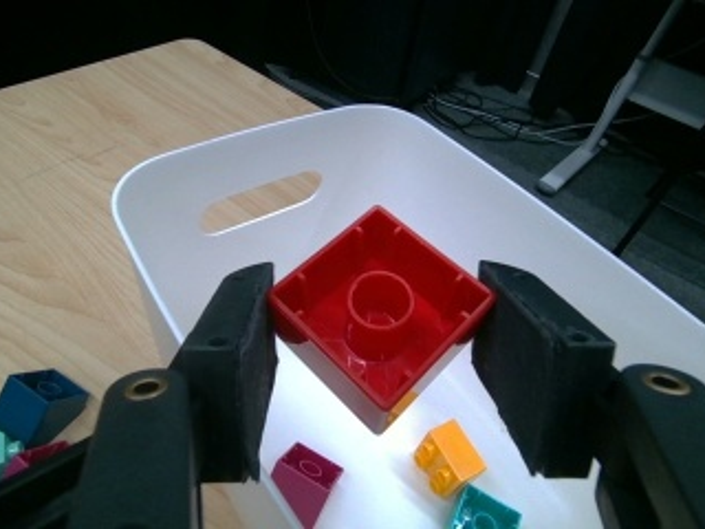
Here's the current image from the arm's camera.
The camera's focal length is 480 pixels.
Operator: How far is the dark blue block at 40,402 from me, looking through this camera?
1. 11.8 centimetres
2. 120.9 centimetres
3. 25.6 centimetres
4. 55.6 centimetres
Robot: 3
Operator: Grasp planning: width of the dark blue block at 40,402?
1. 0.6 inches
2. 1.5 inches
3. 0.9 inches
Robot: 2
